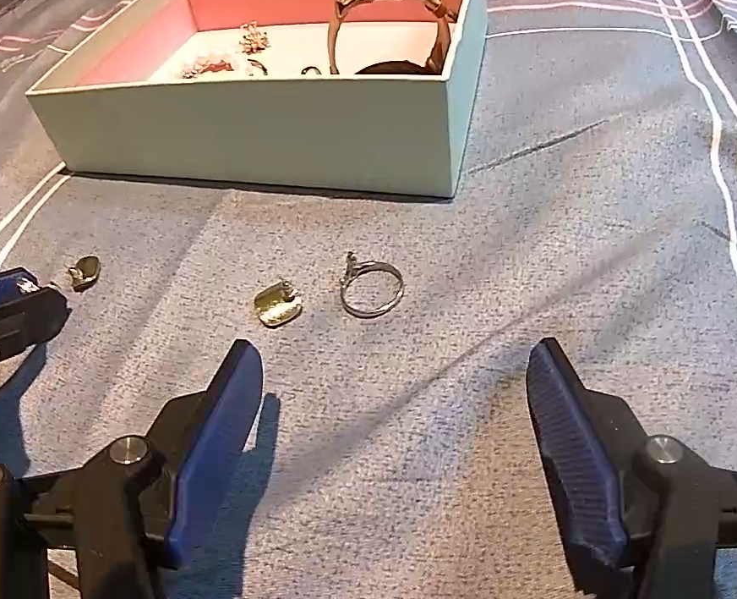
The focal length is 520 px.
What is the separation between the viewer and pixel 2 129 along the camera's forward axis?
0.272 m

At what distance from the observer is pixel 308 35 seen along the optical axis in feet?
0.907

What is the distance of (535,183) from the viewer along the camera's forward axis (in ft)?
0.562

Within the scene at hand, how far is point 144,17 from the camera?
0.256 m

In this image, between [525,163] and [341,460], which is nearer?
[341,460]

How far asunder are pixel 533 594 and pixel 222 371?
0.081m

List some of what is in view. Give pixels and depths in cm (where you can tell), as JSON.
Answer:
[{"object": "pale pink-lined cardboard box", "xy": [259, 140], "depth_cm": 17.9}, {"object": "silver ring", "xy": [371, 289]}, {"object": "small gold pendant", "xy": [278, 304], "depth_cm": 16.0}, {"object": "grey striped bedspread", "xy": [648, 258], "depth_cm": 14.0}, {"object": "tan-strapped watch", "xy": [386, 25], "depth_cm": 26.9}]

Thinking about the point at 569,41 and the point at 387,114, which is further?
the point at 569,41

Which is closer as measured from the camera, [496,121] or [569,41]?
[496,121]

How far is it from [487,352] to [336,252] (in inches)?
2.47

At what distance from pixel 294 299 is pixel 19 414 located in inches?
4.17

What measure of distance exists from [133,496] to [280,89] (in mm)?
132

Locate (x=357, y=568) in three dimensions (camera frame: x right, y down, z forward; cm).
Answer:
(-0.3, 6.1, 10.6)

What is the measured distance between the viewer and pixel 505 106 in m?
0.202

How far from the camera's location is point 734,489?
0.067 m

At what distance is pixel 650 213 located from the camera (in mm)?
153

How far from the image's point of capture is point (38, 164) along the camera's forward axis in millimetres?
235

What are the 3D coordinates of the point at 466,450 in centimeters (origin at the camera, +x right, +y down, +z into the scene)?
(2.3, 3.6, 11.9)
